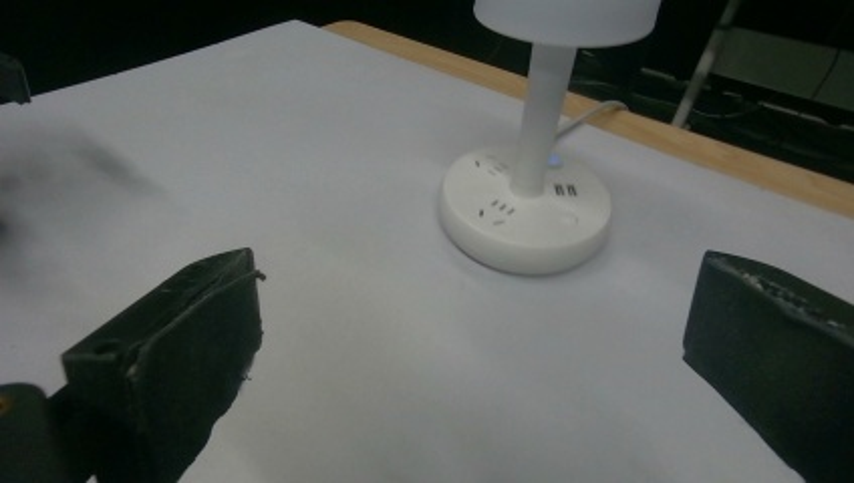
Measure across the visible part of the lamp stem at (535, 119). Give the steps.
True size ≈ 2.0 cm
Edges: (522, 118), (556, 123)
Apparent size = √((556 - 522)² + (123 - 118)²) = 34 px
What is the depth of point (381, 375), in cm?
23.1
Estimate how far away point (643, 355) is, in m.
0.244
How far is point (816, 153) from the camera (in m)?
1.606
